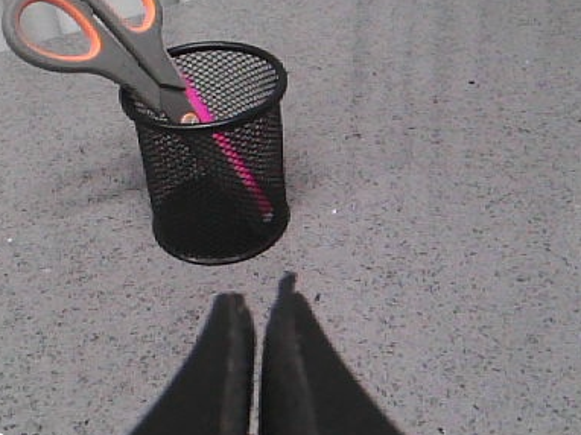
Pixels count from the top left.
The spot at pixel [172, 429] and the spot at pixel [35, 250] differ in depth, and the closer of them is the spot at pixel [172, 429].
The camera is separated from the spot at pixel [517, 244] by 0.422 m.
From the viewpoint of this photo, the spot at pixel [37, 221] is 0.458 m away.
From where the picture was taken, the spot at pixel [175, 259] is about 0.426 m away.
